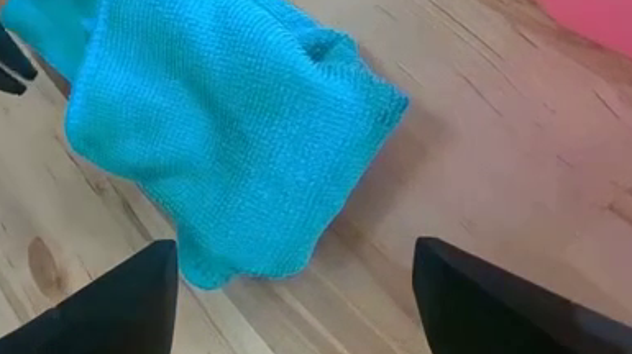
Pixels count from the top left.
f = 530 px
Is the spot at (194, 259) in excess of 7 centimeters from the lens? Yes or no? Yes
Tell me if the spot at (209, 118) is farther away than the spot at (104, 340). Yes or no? Yes
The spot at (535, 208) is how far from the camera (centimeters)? Maybe 15.9 centimeters.
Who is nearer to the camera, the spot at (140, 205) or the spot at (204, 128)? That's the spot at (204, 128).
